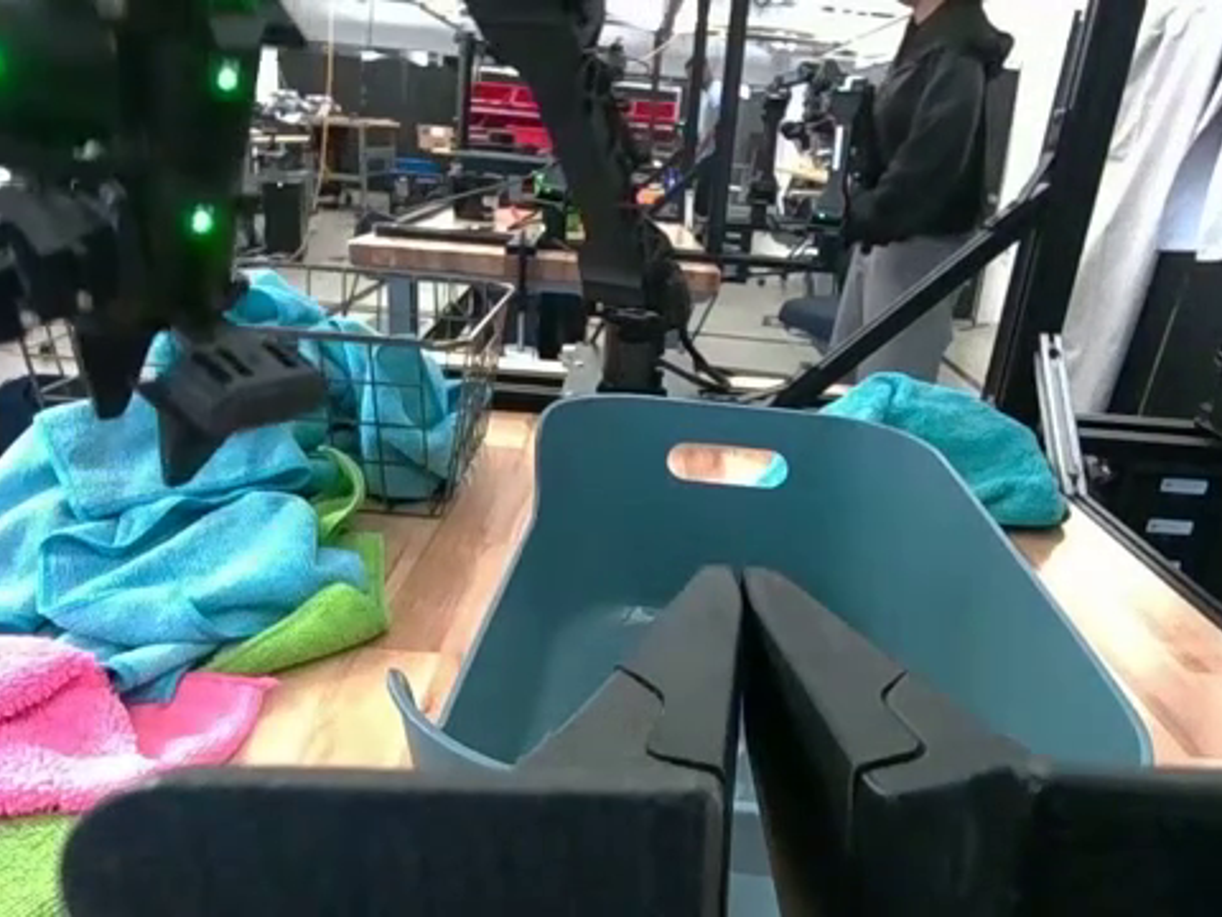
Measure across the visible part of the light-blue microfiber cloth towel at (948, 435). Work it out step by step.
Physical size ≈ 17.7 cm
Endpoints: (863, 381), (1066, 509)
Size in the image = √((1066 - 863)² + (509 - 381)²) = 240 px
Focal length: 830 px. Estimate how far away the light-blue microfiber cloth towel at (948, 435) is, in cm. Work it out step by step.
Distance = focal length × physical size / size in the image = 830 × 17.7 / 240 = 61.2 cm
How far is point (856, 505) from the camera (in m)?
0.42
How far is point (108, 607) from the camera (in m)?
0.36
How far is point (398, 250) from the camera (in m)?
1.74
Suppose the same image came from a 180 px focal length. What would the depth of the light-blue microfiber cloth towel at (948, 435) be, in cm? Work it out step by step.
Distance = focal length × physical size / size in the image = 180 × 17.7 / 240 = 13.3 cm
